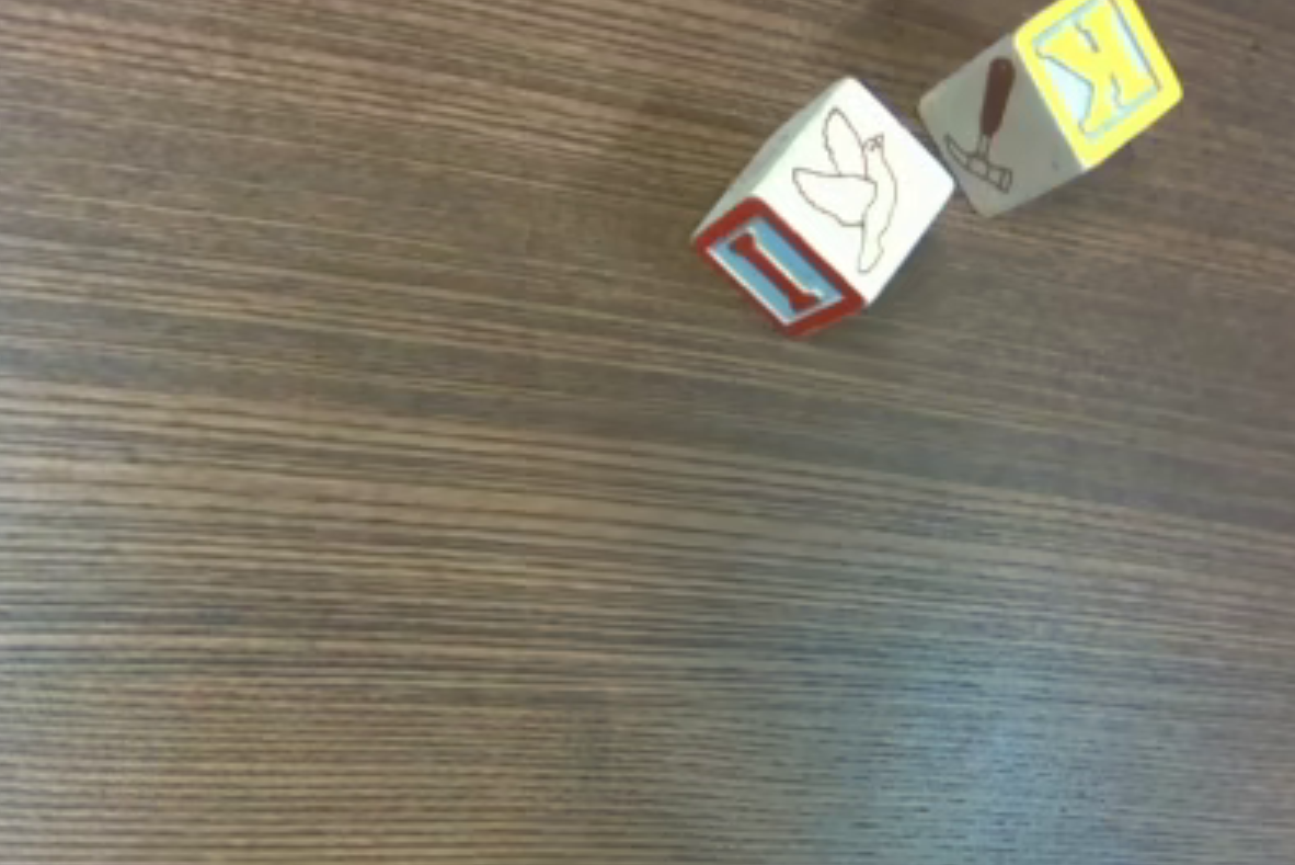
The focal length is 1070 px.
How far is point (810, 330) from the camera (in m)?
0.212
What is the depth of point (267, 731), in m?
0.192
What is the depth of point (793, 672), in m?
0.218
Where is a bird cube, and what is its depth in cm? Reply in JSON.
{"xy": [823, 218], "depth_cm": 18.8}
